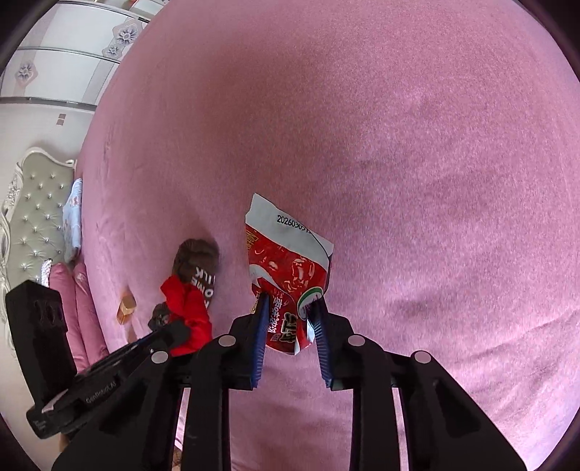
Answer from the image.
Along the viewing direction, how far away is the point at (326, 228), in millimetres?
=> Looks like 150 mm.
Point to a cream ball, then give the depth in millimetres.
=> I can't tell, because I don't see any cream ball.
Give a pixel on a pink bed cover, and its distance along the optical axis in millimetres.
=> (435, 144), 106 mm
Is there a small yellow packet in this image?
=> yes
